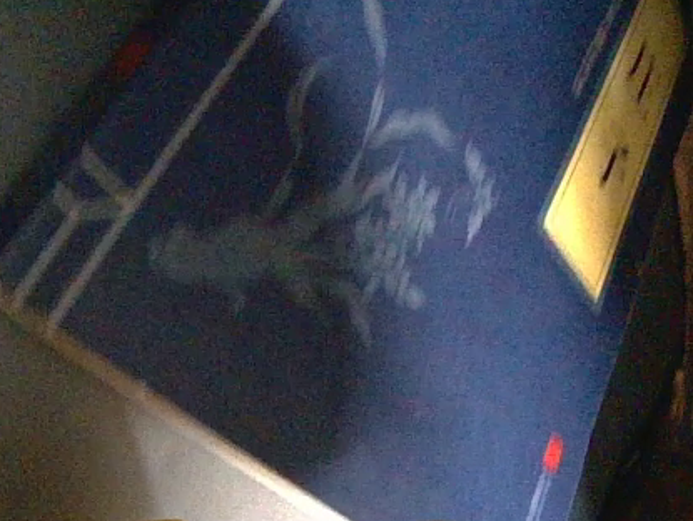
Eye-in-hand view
the book located at (x=346, y=226) camera distance: 112 mm
pixel (x=498, y=92) → the book located at (x=346, y=226) length: 52 mm
est. distance pixel (x=663, y=82) to pixel (x=625, y=75): 26 mm
deeper object, pixel (x=625, y=75) vs pixel (x=54, y=227): Pixel (x=625, y=75)
